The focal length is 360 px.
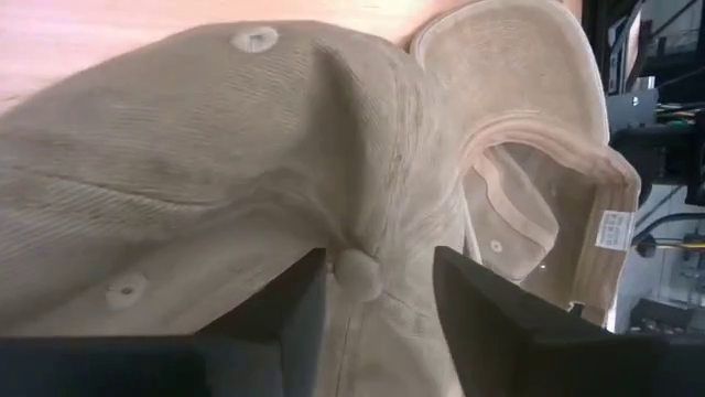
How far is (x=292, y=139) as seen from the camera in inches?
4.15

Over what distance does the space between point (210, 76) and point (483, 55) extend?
18.4 cm

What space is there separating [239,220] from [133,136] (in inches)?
1.54

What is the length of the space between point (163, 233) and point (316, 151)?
5.3 cm

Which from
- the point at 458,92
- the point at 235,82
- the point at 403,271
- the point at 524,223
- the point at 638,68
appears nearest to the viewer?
the point at 235,82

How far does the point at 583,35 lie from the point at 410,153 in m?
0.203

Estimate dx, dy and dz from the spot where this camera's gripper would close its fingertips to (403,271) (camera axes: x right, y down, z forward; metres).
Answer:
(0.007, 0.005, 0.008)

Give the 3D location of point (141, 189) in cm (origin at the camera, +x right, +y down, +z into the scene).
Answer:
(-5.8, -0.3, 9.8)

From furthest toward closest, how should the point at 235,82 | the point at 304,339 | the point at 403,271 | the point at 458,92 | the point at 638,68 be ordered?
the point at 638,68
the point at 458,92
the point at 403,271
the point at 235,82
the point at 304,339

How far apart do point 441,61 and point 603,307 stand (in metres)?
0.243

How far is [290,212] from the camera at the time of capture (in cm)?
11.9

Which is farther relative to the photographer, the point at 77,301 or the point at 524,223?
the point at 524,223

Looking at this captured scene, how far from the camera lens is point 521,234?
0.892 ft

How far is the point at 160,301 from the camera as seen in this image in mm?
114

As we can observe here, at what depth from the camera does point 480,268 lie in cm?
9.0

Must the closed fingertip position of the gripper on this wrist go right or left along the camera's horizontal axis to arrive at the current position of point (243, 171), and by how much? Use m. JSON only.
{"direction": "left", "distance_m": 0.042}

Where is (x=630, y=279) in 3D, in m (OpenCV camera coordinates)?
(2.938, 0.829, 3.708)

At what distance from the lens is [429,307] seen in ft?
0.406

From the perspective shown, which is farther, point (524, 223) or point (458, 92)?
point (524, 223)

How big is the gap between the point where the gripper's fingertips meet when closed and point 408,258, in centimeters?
1.2

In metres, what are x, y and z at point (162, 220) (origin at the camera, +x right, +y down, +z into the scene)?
(-0.056, 0.006, 0.105)

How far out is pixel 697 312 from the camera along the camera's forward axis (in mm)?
3890

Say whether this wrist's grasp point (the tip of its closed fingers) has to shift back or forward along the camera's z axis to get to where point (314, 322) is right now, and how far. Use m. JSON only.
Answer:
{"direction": "back", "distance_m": 0.028}

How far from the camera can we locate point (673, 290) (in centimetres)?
414.2

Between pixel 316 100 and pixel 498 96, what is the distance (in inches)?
7.16

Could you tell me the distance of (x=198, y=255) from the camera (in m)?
0.116

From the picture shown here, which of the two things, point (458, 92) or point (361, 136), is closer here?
point (361, 136)
